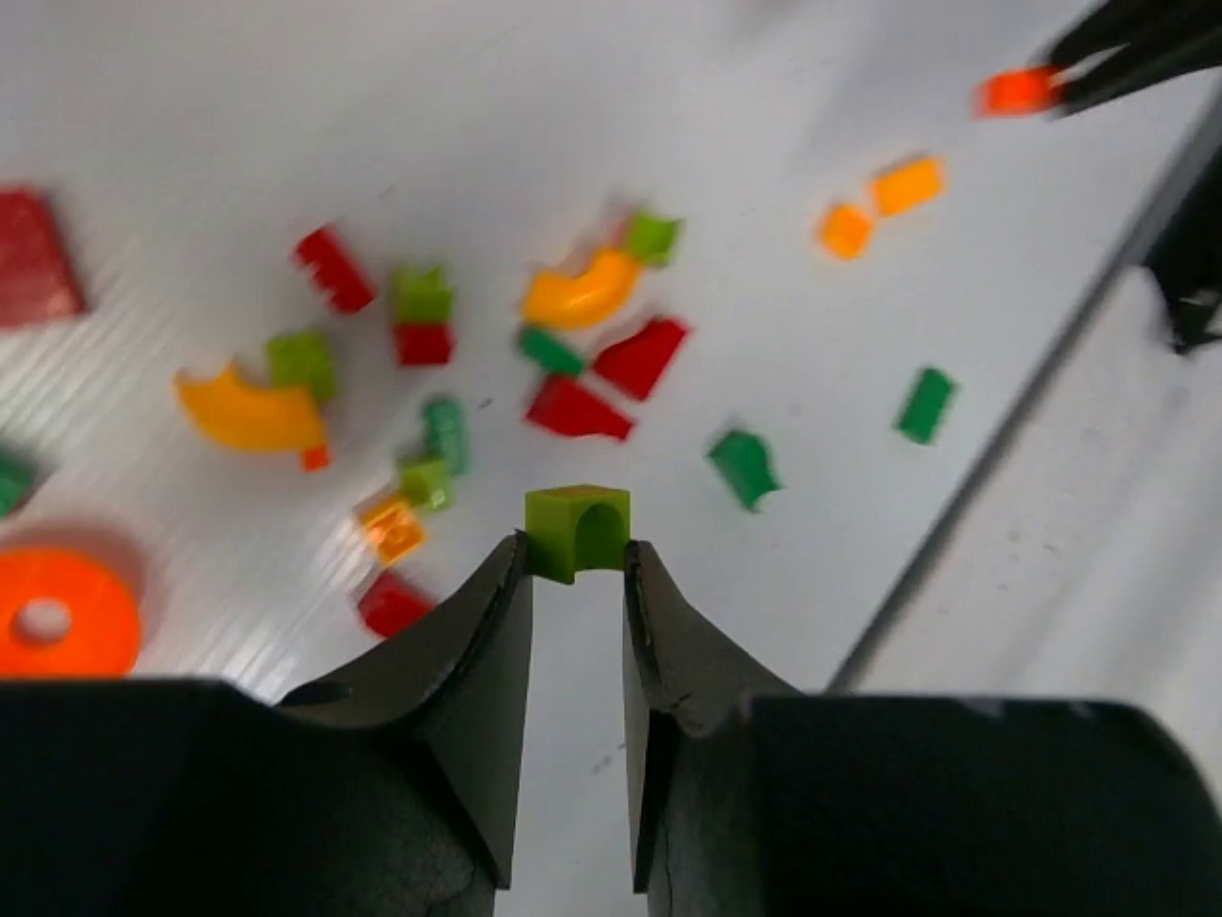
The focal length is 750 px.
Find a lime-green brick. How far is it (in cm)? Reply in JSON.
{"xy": [575, 526], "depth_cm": 13.3}
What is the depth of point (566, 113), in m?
0.25
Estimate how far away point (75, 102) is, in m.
0.19
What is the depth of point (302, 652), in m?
0.24
